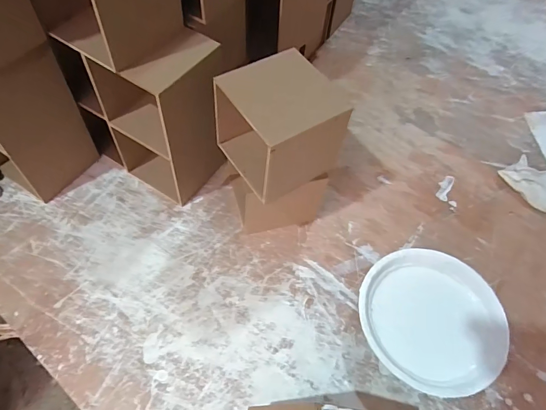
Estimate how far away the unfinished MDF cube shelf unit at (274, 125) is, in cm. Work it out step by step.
Edges: (250, 63), (310, 181)
True size ≈ 15.4 cm
Size in pixels = √((310 - 250)² + (181 - 63)²) = 132 px
Focal length ≈ 390 px
Depth = focal length × true size / size in pixels = 390 × 15.4 / 132 = 45.5 cm
